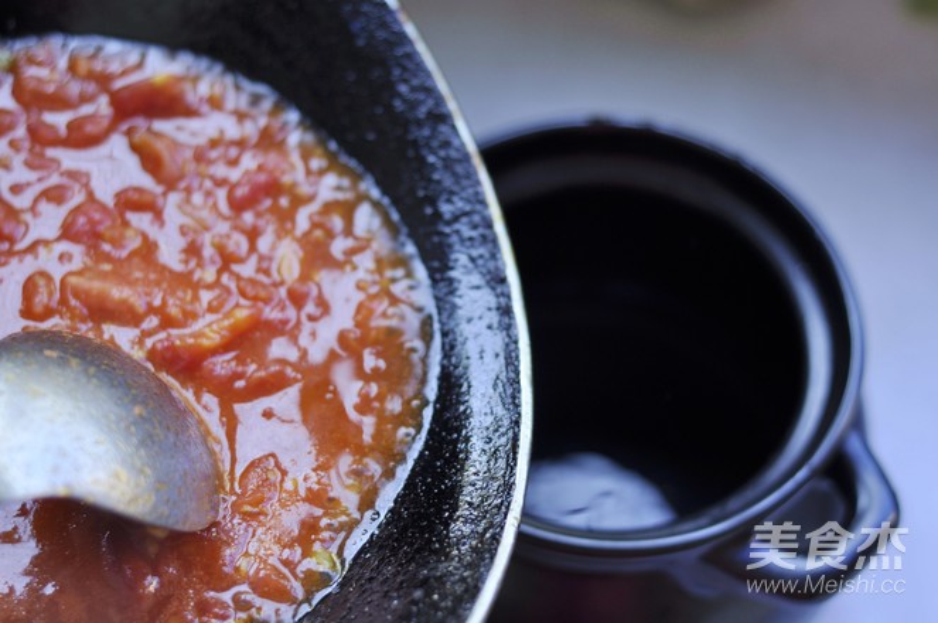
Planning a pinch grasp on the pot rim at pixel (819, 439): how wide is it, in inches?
About 6.6in across.
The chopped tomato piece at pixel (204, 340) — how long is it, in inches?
Approximately 1.7in.
